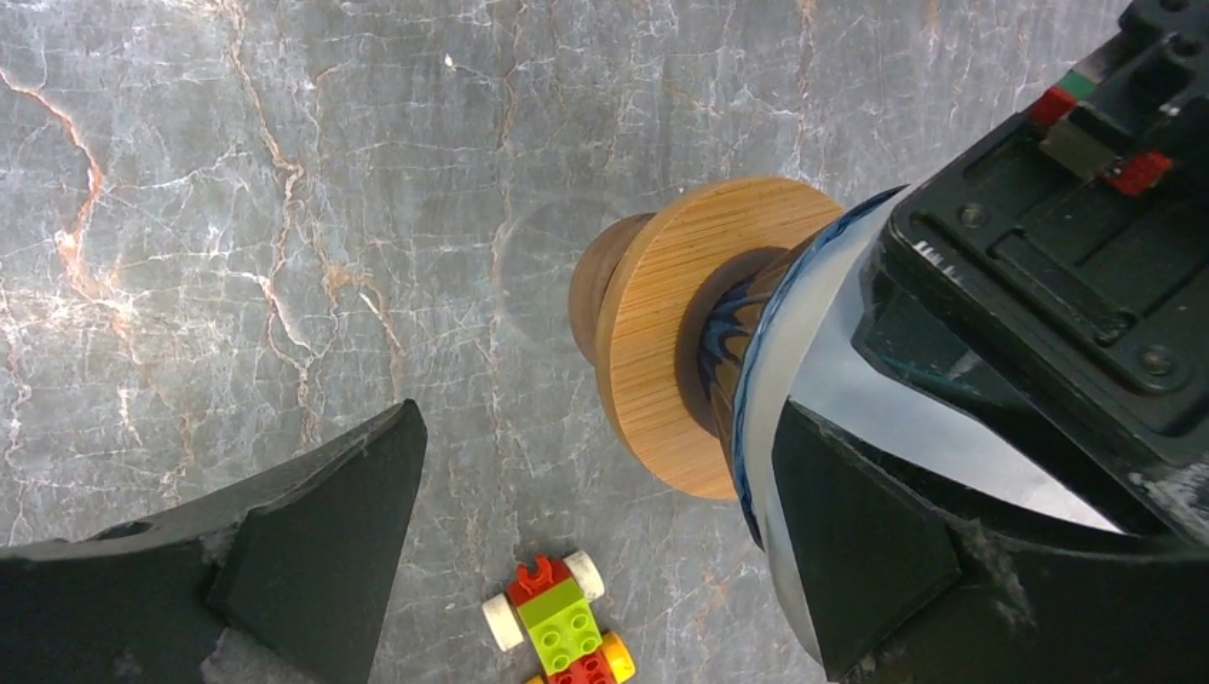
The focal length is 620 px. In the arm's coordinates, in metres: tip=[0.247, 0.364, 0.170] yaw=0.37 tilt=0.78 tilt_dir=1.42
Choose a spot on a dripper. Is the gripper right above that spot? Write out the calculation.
Dripper: pixel (700, 329)
Spot straight below the gripper: (448, 309)
Error right in the image ≈ 0.039 m
Error up in the image ≈ 0.014 m, after correcting for the viewing angle (in raw pixels, the point is below the landing spot)
Image right, in the arm's axes = (cos(yaw), sin(yaw)) = (cos(0.37), sin(0.37)) = (0.932, 0.362)
Image up, in the arm's axes = (-sin(yaw), cos(yaw)) = (-0.362, 0.932)
Move = error right × image right + error up × image up = 0.039 × (0.932, 0.362) + 0.014 × (-0.362, 0.932) = (0.031, 0.027) m
New position = tip + move = (0.247, 0.364) + (0.031, 0.027) = (0.278, 0.391) m
Length of the move = √(0.031² + 0.027²) = 0.041 m
Lined up (within 0.02 m)? 0.041 ≥ 0.02, so no
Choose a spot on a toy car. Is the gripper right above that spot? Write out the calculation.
Toy car: pixel (559, 627)
Spot straight below the gripper: (448, 309)
Error right in the image ≈ 0.035 m
Error up in the image ≈ -0.153 m
Image right, in the arm's axes = (cos(yaw), sin(yaw)) = (cos(0.37), sin(0.37)) = (0.932, 0.362)
Image up, in the arm's axes = (-sin(yaw), cos(yaw)) = (-0.362, 0.932)
Move = error right × image right + error up × image up = 0.035 × (0.932, 0.362) + (-0.153) × (-0.362, 0.932) = (0.088, -0.130) m
New position = tip + move = (0.247, 0.364) + (0.088, -0.130) = (0.335, 0.234) m
Length of the move = √(0.088² + (-0.130)²) = 0.157 m
Lined up (within 0.02 m)? 0.157 ≥ 0.02, so no
